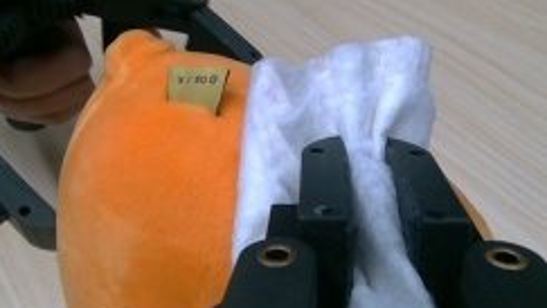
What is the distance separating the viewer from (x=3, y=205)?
14.6 centimetres

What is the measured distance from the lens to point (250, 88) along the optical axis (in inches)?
5.14

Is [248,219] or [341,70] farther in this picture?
[341,70]

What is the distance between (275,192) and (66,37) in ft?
0.520

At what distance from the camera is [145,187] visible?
10.3 centimetres

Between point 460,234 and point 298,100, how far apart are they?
0.063 metres

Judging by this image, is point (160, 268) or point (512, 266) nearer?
point (512, 266)

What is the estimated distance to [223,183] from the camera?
10.5 cm

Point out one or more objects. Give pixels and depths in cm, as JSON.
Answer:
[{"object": "small yellow tag", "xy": [199, 86], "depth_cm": 12.2}, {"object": "white fluffy cloth", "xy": [343, 93], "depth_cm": 12.4}, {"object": "orange toy", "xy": [140, 198], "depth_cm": 10.2}]

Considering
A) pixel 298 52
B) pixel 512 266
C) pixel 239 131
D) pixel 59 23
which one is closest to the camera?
pixel 512 266

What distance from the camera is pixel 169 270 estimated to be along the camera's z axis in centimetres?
9.9

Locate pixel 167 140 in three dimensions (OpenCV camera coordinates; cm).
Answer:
(-2.3, -0.3, 11.0)

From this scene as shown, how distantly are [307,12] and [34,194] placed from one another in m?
0.255

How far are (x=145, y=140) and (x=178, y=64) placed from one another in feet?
0.111

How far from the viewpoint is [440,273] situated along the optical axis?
0.074m

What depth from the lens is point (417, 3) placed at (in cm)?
34.9

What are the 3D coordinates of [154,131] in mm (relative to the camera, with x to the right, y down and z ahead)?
(-26, -5, 112)

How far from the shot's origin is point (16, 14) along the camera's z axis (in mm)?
180
